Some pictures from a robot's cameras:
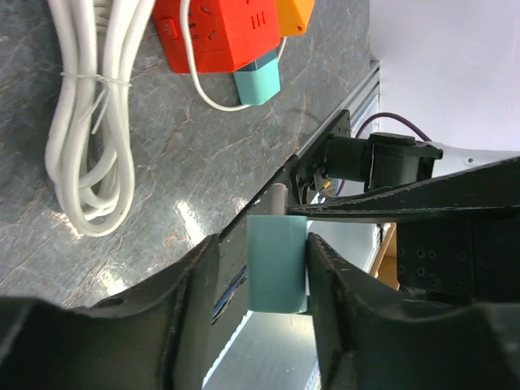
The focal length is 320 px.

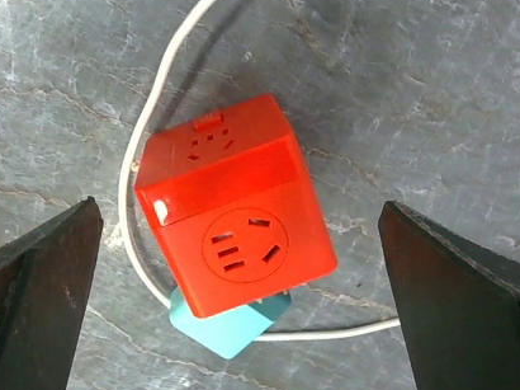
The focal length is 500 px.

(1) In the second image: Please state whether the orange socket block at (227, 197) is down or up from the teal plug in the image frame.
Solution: up
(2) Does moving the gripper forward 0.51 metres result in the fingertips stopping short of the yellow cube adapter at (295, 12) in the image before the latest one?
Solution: no
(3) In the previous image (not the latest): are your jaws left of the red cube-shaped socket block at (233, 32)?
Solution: no
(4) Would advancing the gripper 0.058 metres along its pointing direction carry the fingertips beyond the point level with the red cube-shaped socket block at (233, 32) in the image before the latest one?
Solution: no
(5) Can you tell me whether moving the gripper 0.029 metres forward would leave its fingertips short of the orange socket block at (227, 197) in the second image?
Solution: no
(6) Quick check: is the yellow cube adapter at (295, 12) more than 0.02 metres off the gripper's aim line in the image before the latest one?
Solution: yes
